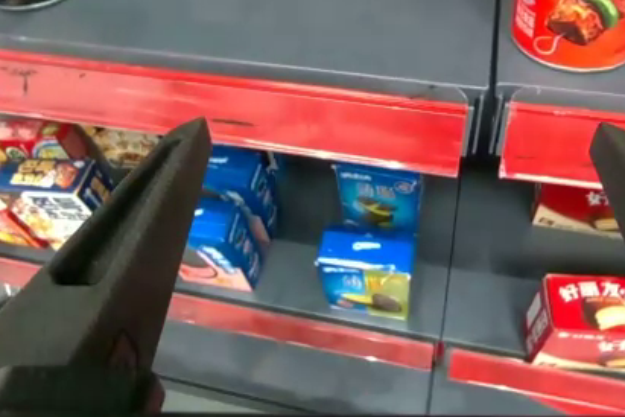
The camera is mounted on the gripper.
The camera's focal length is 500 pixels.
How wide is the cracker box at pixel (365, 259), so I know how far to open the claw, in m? 0.094 metres
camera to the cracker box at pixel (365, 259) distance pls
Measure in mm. 487 millimetres
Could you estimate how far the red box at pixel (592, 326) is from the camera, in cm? 44.1 centimetres
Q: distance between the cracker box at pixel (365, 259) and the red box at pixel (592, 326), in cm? 21.4 centimetres
